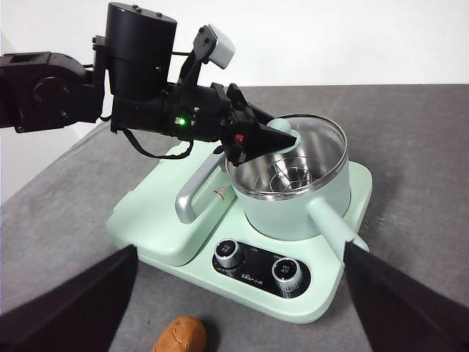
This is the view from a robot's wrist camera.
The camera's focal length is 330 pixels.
Query: How far is the potato near (185, 335) laterally from where the fingertips are? A rough figure will do.
Result: left: 7 centimetres
